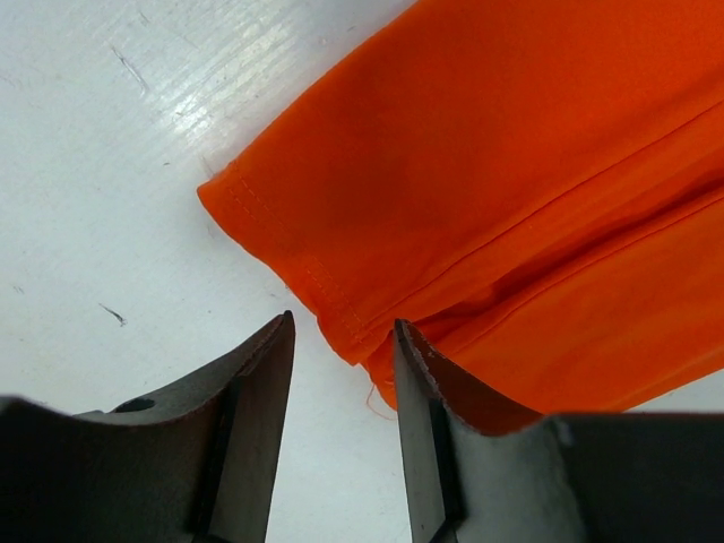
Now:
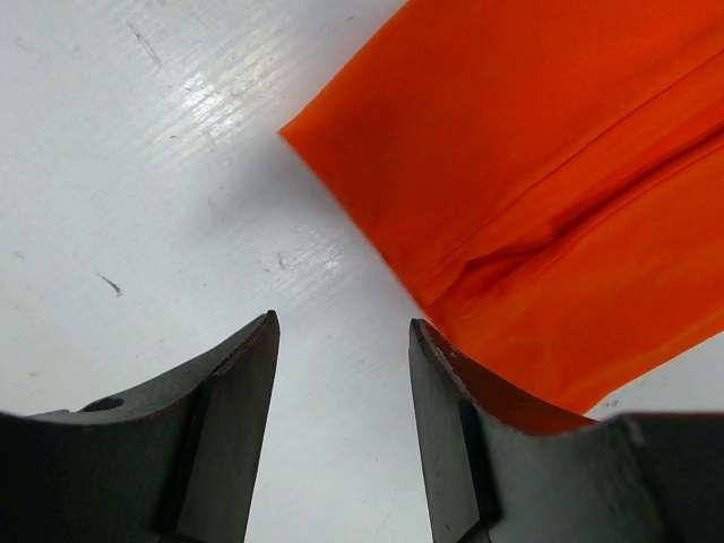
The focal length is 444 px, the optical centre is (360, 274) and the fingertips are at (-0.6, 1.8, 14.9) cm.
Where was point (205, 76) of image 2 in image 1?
[196, 99]
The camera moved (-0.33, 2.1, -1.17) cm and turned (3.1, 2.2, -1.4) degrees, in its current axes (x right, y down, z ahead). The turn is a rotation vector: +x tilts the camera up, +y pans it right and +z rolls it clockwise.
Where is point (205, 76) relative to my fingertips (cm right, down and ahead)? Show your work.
Same point in image 1: (196, 99)
Lens distortion: small
Without the rotation = (196, 99) rotated by (-3.1, -2.2, 1.4) degrees = (184, 120)
Parallax in y = 120 - 76 = 44 px
Pixels from centre = 120 - 274 = -154 px
Depth = (focal length * move down - pixels from centre * move ahead) / parallax = (444 * 2.1 - (-154) * (-1.17)) / 44 = (932.4 - 180.18) / 44 = 752.22 / 44 = 17.1 cm
Right of the camera = (x - centre x) * depth / focal length = (205 - 360) * 17.1 / 444 = -6.0 cm
Down from the camera = (y - centre y) * depth / focal length = (76 - 274) * 17.1 / 444 = -7.6 cm
Offset = (right, down, depth) - fingertips = (-6.0, -7.6, 17.1) - (-0.6, 1.8, 14.9) = (-5.4, -9.4, 2.2) cm
Between the fingers? no
